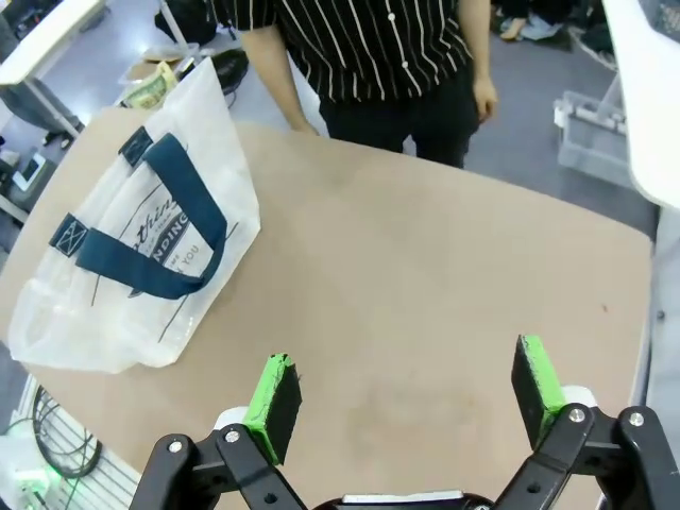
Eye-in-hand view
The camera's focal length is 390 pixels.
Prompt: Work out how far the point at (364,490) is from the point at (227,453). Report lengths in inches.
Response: Around 15.5 in

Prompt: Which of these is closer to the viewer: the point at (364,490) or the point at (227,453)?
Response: The point at (227,453)

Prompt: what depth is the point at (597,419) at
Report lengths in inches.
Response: Around 3.0 in

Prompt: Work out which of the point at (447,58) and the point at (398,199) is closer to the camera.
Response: The point at (398,199)

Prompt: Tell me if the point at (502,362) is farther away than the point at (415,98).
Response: No

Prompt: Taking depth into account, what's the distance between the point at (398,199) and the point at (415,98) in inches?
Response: Around 11.5 in

